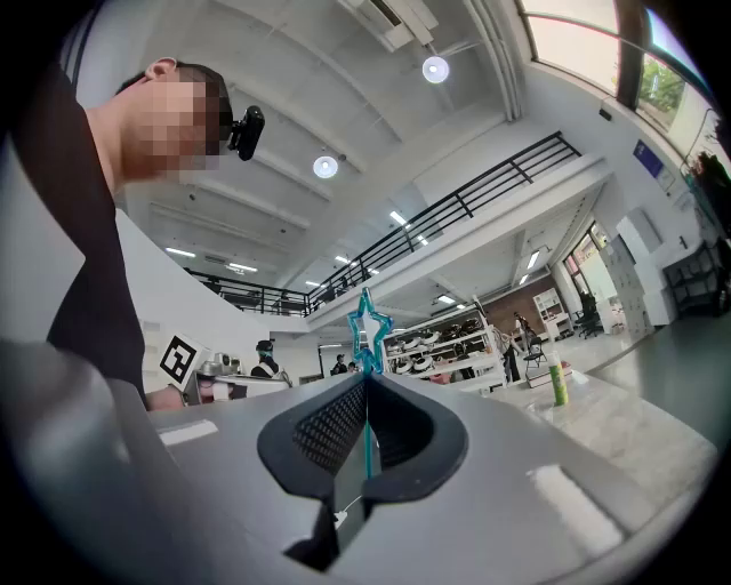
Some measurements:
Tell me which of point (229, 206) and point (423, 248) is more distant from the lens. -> Point (229, 206)
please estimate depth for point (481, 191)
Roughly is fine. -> 9 ft
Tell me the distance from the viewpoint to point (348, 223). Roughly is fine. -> 16 ft
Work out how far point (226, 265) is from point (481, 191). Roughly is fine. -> 30 ft
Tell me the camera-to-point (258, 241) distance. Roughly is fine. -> 20 ft
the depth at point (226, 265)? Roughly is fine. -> 20 ft
